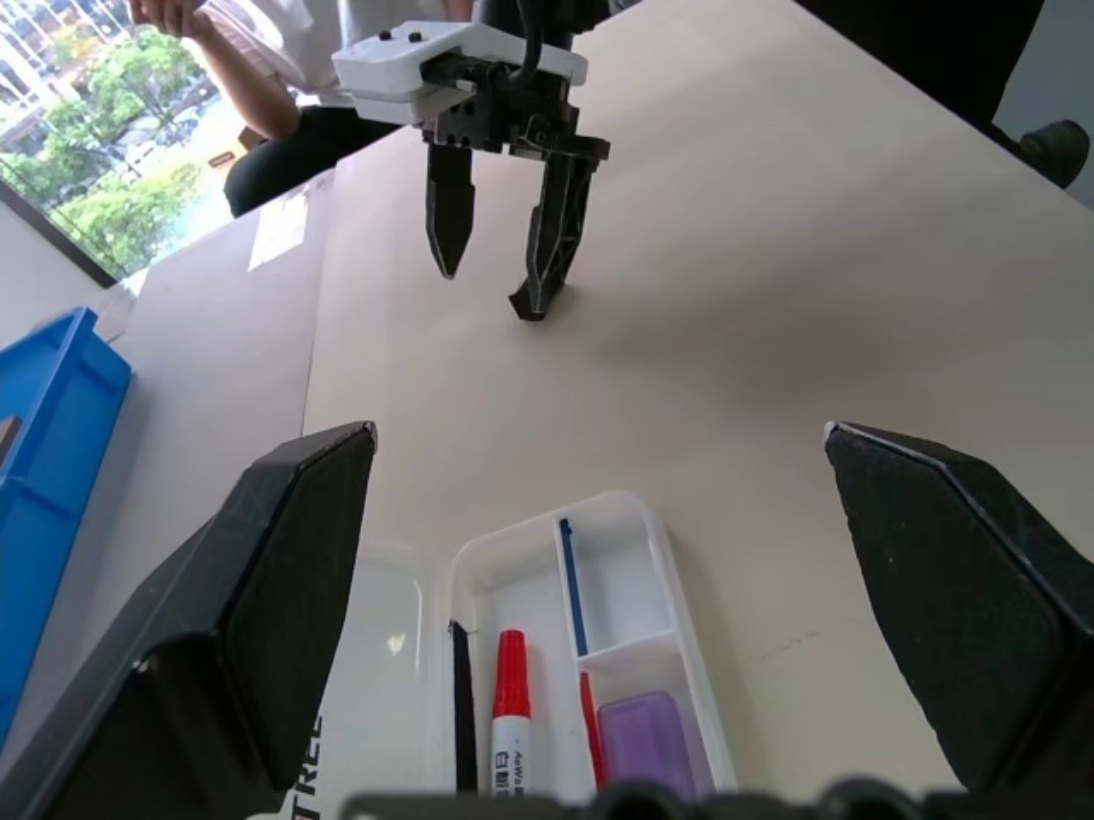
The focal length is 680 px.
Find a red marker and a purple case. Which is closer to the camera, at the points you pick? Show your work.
Red marker: pixel (508, 713), depth ~ 22.9 cm
Purple case: pixel (645, 749), depth ~ 20.2 cm
Comparison: 20.2 < 22.9
Answer: purple case
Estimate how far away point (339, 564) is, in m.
0.09
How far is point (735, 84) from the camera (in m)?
0.44
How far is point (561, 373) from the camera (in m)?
0.34
